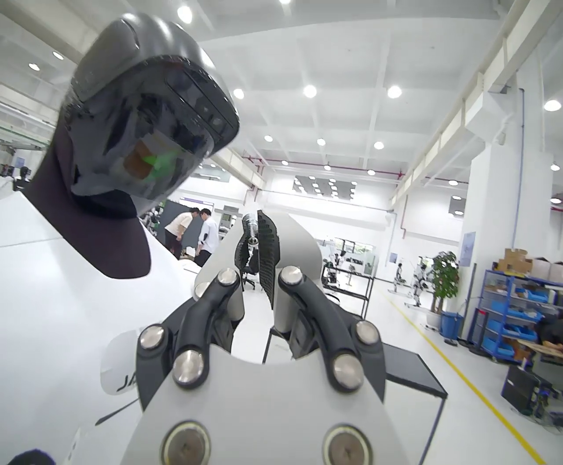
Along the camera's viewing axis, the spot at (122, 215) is 28 cm out.
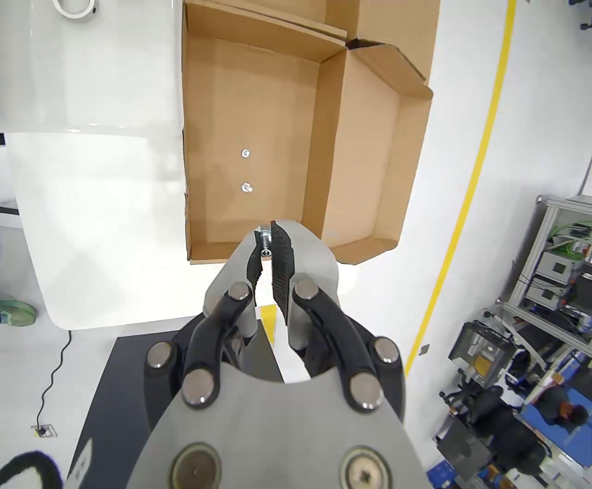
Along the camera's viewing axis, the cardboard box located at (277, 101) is 35 cm out.
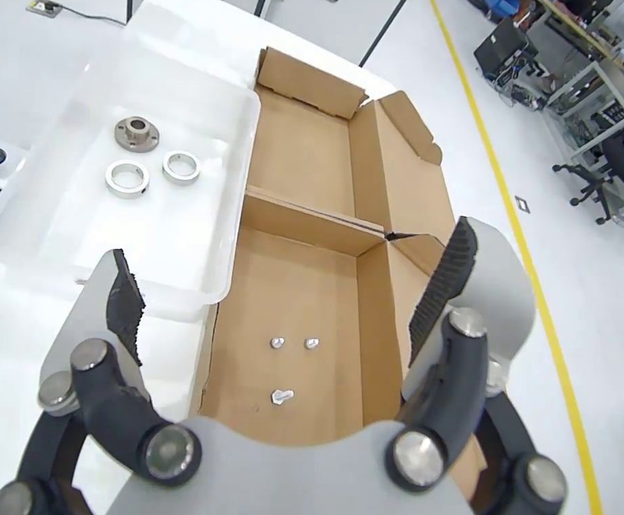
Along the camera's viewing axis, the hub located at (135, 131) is 40 cm out.
